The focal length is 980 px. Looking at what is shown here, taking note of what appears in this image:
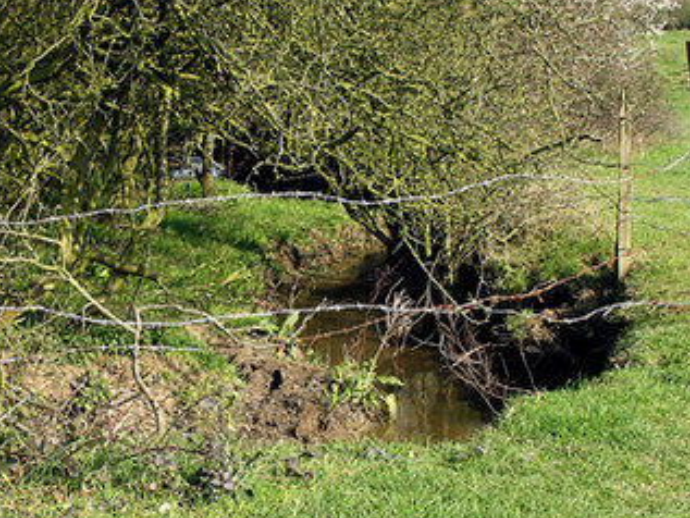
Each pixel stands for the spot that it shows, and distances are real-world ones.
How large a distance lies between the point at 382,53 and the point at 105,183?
3.29 metres

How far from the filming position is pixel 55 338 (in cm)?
838

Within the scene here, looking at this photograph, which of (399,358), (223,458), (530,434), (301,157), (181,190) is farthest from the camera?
(181,190)

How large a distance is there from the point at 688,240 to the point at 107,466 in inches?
353

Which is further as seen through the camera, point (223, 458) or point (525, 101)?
point (525, 101)

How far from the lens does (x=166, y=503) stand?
16.2 feet

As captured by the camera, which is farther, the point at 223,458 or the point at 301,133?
the point at 301,133

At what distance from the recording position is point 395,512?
15.9 ft

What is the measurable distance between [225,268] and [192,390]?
378cm

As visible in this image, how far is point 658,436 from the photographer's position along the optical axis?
22.2 feet

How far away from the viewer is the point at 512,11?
26.0 ft

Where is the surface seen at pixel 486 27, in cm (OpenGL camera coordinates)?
(117, 194, -842)

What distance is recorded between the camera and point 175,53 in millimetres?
8206

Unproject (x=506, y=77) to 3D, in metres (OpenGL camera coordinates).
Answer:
(1.45, 1.65, -9.14)

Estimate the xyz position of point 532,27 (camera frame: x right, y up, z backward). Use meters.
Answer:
(1.45, 1.81, -7.88)

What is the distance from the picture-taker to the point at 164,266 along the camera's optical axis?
11.8 metres

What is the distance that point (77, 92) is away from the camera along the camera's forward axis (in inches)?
325

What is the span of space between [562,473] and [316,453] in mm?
1511

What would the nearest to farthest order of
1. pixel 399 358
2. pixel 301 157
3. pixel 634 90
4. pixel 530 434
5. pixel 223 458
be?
pixel 223 458
pixel 530 434
pixel 301 157
pixel 399 358
pixel 634 90

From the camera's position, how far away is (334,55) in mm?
7695

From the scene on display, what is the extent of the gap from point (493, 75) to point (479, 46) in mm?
494

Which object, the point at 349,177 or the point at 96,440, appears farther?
the point at 349,177

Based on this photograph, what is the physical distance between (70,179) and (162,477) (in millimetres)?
4545
